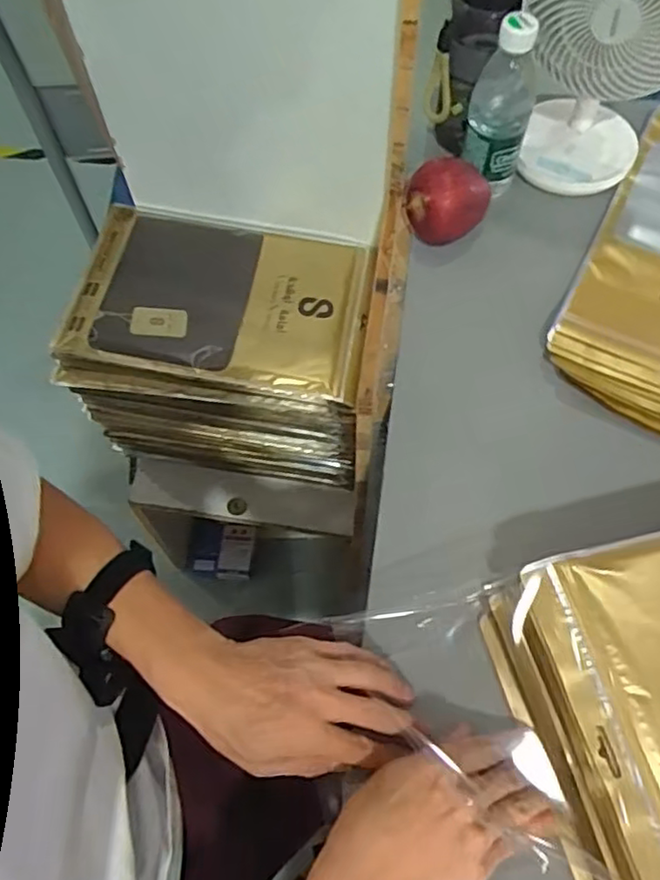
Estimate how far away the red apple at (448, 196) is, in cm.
66.8
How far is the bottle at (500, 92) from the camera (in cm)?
63.8
